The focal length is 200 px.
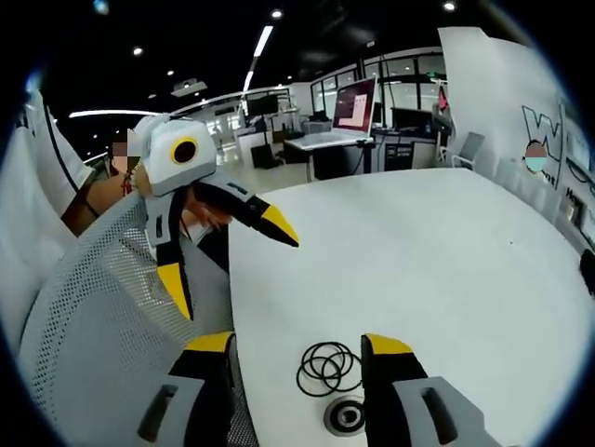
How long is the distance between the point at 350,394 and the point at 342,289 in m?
0.136

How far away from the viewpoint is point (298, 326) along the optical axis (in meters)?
0.211

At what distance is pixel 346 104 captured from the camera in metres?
0.663

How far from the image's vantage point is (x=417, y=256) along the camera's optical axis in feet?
0.915

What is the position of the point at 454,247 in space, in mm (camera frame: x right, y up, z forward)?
(288, -16, 282)

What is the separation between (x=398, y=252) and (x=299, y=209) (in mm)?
233

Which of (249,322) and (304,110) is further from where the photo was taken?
(304,110)

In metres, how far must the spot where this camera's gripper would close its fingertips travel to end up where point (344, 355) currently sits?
0.087

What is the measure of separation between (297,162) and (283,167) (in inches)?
12.13

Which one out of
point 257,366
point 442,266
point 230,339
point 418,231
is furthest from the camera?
point 418,231

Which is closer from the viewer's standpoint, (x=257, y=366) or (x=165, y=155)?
(x=165, y=155)

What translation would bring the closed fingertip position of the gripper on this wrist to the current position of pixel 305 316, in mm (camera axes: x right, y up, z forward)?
(3, -30, 96)

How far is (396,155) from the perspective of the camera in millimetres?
1764

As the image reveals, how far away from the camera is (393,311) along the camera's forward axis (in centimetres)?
20.9

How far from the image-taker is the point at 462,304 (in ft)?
0.621

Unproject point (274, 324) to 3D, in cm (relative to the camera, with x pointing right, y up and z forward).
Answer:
(-2.9, -10.1, 21.5)

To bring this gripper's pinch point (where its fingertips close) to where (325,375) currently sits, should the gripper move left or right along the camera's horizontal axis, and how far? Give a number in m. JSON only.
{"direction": "right", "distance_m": 0.022}

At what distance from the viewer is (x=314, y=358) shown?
0.176 meters

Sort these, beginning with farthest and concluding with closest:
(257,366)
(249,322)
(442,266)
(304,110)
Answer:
(304,110)
(442,266)
(249,322)
(257,366)

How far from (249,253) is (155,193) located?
0.638 feet

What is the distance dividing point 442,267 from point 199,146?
0.363 m

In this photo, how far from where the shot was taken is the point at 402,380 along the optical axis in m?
0.054

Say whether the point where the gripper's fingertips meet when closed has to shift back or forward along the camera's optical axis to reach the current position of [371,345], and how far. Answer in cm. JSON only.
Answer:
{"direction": "back", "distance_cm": 3.8}

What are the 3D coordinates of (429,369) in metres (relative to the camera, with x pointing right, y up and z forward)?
(0.138, -0.138, 0.139)

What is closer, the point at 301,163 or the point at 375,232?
the point at 375,232

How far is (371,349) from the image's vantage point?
84mm

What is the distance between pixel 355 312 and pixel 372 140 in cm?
58.8
